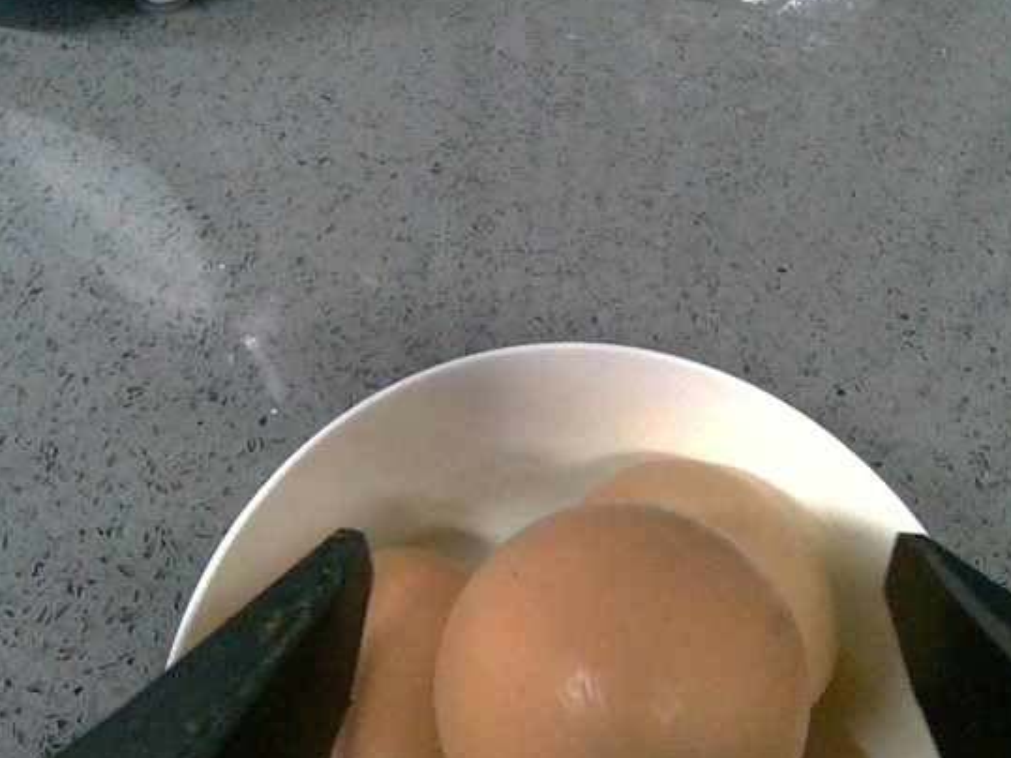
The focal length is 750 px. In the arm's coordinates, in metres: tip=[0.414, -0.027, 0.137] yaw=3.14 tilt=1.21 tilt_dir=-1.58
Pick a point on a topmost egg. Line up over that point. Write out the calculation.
Topmost egg: at (621, 697)
Where the gripper would land: (615, 554)
Offset right in the image ~ -0.002 m
Offset up in the image ~ -0.025 m
Image right, in the arm's axes = (cos(yaw), sin(yaw)) = (cos(3.14), sin(3.14)) = (-1.000, 0.002)
Image up, in the arm's axes = (-sin(yaw), cos(yaw)) = (-0.002, -1.000)
Move = offset right * image right + offset up * image up = -0.002 * (-1.000, 0.002) + (-0.025) * (-0.002, -1.000) = (0.002, 0.025) m
Goal = tip + move = (0.414, -0.027) + (0.002, 0.025) = (0.416, -0.002) m
Distance to move = sqrt(0.002**2 + 0.025**2) = 0.025 m
Lined up before the move (within 0.02 m)? 0.025 >= 0.02, so no
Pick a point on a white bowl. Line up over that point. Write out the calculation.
White bowl: at (518, 378)
Where the gripper would land: (615, 554)
Offset right in the image ~ -0.014 m
Offset up in the image ~ 0.039 m
Image right, in the arm's axes = (cos(yaw), sin(yaw)) = (cos(3.14), sin(3.14)) = (-1.000, 0.002)
Image up, in the arm's axes = (-sin(yaw), cos(yaw)) = (-0.002, -1.000)
Move = offset right * image right + offset up * image up = -0.014 * (-1.000, 0.002) + 0.039 * (-0.002, -1.000) = (0.014, -0.039) m
Goal = tip + move = (0.414, -0.027) + (0.014, -0.039) = (0.428, -0.066) m
Distance to move = sqrt(0.014**2 + (-0.039)**2) = 0.041 m
Lined up before the move (within 0.02 m)? 0.041 >= 0.02, so no
